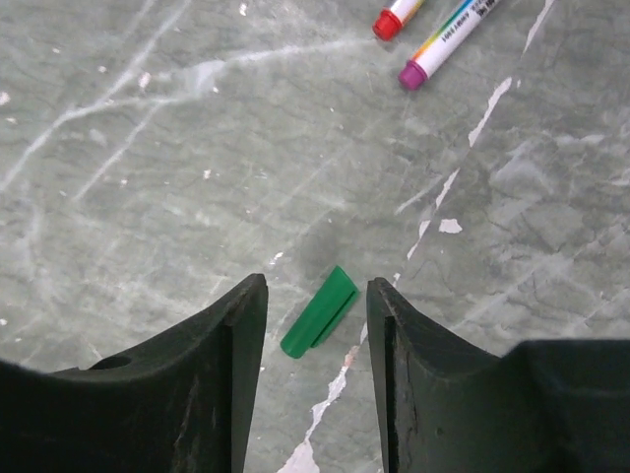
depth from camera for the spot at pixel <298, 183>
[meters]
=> 0.182 metres
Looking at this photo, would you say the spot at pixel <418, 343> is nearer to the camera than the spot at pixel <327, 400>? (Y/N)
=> Y
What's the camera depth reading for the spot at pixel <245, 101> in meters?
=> 0.182 metres
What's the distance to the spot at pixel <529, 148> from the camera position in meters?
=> 0.168 metres
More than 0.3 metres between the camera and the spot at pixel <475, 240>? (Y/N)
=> N
